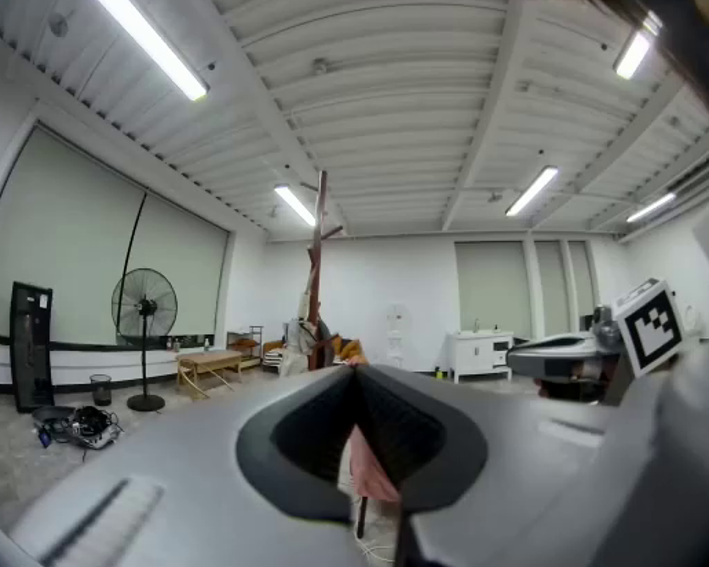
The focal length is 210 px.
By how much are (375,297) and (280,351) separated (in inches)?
76.29

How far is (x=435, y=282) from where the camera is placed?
359.6cm

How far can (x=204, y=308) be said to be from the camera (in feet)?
9.639

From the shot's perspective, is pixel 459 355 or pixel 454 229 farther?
pixel 454 229

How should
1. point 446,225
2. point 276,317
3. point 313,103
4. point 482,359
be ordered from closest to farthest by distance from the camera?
point 313,103, point 482,359, point 446,225, point 276,317

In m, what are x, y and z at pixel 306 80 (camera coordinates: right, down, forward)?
(-0.355, -1.552, 1.140)

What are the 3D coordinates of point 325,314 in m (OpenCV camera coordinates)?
(-0.541, 0.589, 3.873)

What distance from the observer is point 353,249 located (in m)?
3.990

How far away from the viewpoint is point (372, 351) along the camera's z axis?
3588mm

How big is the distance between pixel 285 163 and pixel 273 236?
2.323 meters

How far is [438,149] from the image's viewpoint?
1.883 meters

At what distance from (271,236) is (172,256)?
2157 millimetres

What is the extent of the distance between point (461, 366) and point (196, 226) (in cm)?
472.5

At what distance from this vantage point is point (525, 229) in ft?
10.576

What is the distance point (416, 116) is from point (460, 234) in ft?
8.764

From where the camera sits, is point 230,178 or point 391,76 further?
point 230,178

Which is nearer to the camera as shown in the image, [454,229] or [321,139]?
[321,139]

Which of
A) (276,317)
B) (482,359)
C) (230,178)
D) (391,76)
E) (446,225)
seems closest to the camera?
(391,76)

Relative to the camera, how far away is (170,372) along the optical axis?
2.150 m

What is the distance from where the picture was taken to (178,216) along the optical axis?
94.01 inches

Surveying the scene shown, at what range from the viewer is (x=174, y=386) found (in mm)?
2076

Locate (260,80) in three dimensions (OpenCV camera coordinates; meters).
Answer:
(-0.719, -1.575, 1.088)

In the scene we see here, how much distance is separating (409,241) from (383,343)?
6.325 ft
